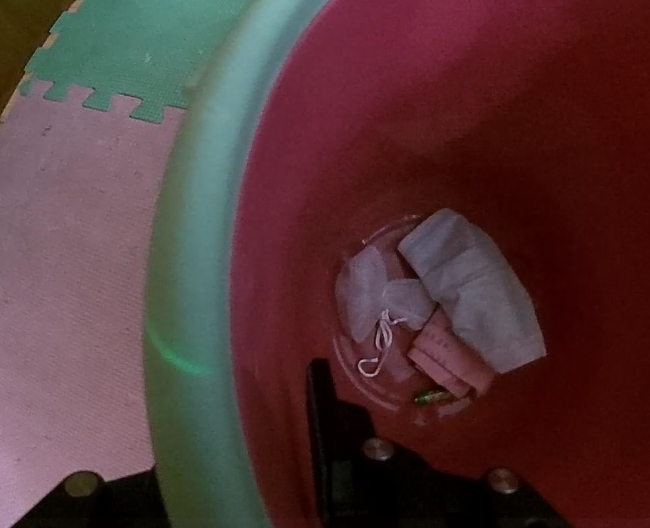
For this image, is the camera closer to the spot at pixel (504, 270) or not, when compared with the spot at pixel (52, 228)? Reply YES or NO.
Answer: YES
Find the distance between the spot at pixel (458, 240) and the camera. Reply in plain English.
Answer: The depth is 0.272 meters.
Can you measure the spot at pixel (52, 228) to the spot at pixel (504, 270)? Reply in plain English.
Answer: I'd say 0.363 meters.
Say the depth of the spot at pixel (135, 376). Reply in plain English.
Answer: 0.286 meters, roughly.
